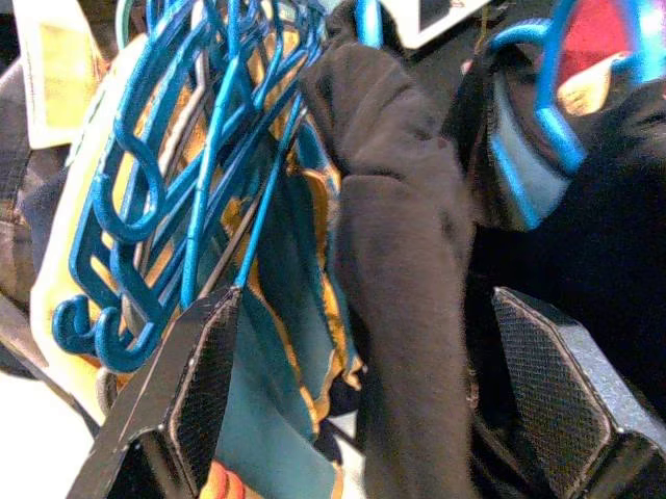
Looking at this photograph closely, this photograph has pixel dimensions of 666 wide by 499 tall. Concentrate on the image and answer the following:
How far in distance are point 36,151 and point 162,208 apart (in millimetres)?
214

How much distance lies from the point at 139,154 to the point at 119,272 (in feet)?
0.157

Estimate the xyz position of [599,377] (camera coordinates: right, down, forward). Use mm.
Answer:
(48, 24, 74)

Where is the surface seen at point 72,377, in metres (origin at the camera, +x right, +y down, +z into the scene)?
(-0.110, 0.056, 0.175)

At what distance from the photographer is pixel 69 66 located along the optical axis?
0.302 meters

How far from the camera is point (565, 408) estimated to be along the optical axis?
0.258 ft

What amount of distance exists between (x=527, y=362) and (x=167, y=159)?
16.9 cm

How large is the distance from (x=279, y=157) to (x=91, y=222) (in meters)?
0.176

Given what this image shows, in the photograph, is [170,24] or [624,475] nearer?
[624,475]

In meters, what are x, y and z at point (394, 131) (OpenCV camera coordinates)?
(0.025, -0.044, 0.163)

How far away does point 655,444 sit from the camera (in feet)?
0.208

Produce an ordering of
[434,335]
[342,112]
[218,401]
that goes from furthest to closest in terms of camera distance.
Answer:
[342,112] → [434,335] → [218,401]

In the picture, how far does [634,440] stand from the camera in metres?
0.065

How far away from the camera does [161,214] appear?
178mm

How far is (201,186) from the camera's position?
198 mm

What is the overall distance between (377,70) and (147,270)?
0.433 ft

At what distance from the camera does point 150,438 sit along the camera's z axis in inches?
2.59

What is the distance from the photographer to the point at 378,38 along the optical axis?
197 millimetres

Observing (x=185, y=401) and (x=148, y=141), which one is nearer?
(x=185, y=401)

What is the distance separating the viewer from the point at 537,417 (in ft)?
0.292

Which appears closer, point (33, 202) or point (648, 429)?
point (648, 429)

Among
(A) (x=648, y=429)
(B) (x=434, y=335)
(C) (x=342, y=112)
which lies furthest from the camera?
(C) (x=342, y=112)

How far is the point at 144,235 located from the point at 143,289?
0.022 m
